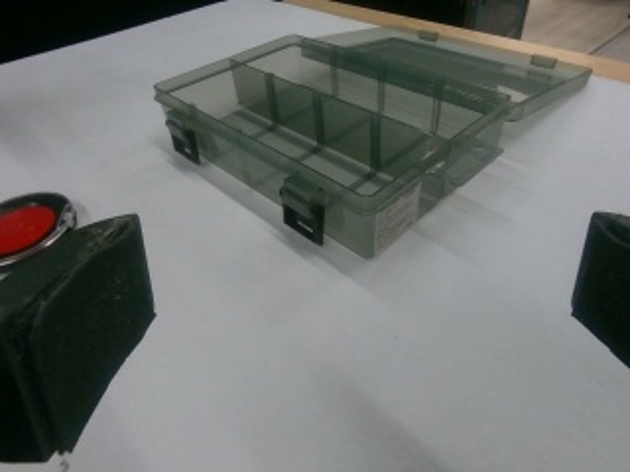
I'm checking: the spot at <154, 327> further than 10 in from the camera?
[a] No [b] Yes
a

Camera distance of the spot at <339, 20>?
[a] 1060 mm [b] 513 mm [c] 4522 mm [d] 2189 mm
b

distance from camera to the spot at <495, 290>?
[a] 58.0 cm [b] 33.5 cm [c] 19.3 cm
c

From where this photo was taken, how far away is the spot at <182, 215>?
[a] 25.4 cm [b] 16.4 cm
a

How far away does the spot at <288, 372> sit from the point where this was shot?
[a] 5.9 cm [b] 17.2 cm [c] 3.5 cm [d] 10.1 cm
b

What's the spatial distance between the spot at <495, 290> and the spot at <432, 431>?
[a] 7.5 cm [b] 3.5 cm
a

